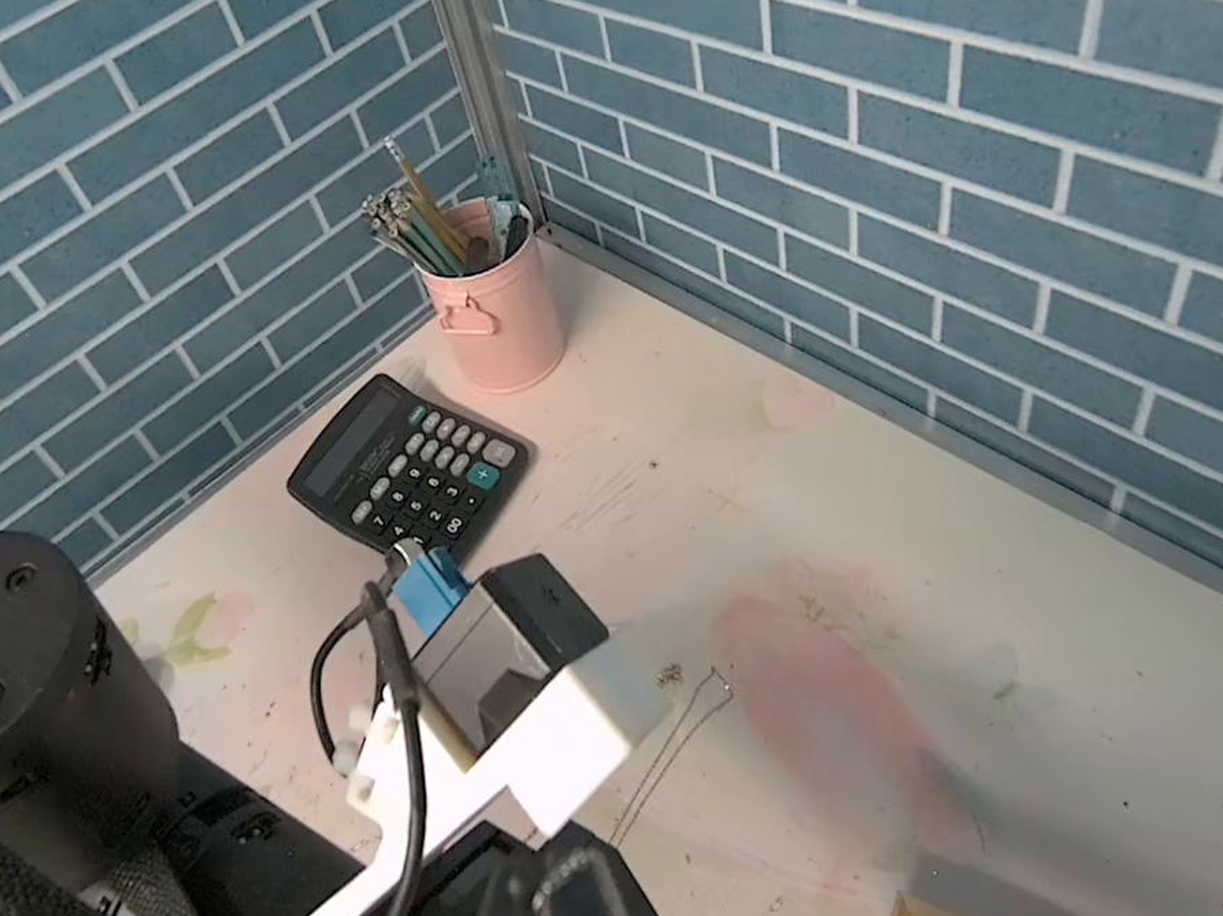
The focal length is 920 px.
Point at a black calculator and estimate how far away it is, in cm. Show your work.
Pixel: (404, 470)
Opposite edges: (372, 545), (441, 406)
Apparent size = sqrt((441 - 372)**2 + (545 - 406)**2) = 155 px
True size ~ 11.5 cm
Depth = focal length * true size / apparent size = 920 * 11.5 / 155 = 68.3 cm
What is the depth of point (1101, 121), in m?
0.438
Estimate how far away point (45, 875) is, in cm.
21.5
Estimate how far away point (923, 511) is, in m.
0.588
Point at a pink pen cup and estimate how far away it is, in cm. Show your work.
Pixel: (496, 311)
Opposite edges: (450, 341), (552, 299)
Apparent size = sqrt((552 - 450)**2 + (341 - 299)**2) = 110 px
True size ~ 8.4 cm
Depth = focal length * true size / apparent size = 920 * 8.4 / 110 = 70.3 cm
